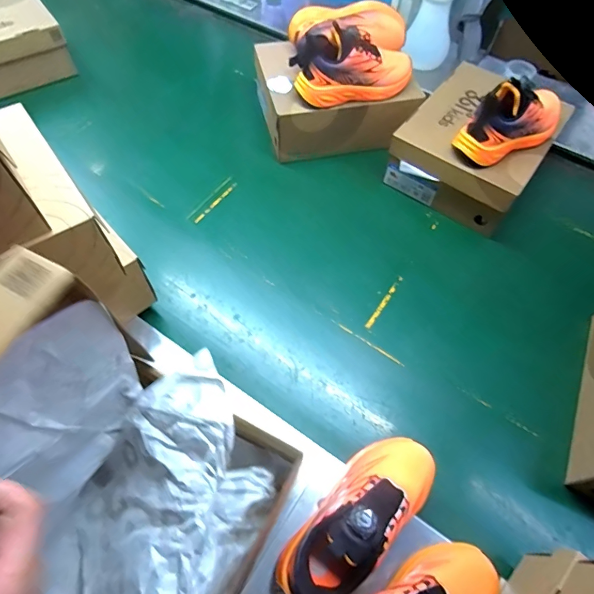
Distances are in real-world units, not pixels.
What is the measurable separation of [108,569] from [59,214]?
37.9 centimetres

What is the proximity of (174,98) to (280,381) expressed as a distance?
0.740 m

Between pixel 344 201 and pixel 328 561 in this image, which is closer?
pixel 328 561

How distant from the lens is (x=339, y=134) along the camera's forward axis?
82.4 cm

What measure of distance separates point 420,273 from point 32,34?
93.5 centimetres

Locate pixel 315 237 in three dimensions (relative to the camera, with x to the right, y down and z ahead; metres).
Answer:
(0.035, -0.110, 0.771)

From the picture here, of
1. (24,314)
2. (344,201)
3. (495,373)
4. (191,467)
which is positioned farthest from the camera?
(344,201)

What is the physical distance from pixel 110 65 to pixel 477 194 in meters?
0.916

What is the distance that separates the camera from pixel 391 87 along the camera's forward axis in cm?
77.2

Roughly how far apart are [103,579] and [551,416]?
0.609 meters

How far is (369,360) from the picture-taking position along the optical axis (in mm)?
650

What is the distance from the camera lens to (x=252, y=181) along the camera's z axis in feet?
2.708

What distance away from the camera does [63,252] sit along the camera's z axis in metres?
0.457

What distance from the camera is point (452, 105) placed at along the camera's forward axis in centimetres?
77.7

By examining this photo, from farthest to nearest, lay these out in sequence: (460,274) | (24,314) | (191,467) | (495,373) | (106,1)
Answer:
(106,1) → (460,274) → (495,373) → (191,467) → (24,314)

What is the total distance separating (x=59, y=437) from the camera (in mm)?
383

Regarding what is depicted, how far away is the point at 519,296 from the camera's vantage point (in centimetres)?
70.0

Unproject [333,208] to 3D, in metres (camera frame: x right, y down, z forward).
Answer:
(0.071, -0.173, 0.808)

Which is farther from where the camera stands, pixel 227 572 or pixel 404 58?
pixel 404 58

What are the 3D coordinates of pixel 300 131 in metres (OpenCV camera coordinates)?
(0.006, -0.316, 0.791)

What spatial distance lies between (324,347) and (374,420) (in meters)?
0.133

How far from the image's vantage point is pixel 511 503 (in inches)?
22.01

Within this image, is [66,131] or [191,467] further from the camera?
[66,131]
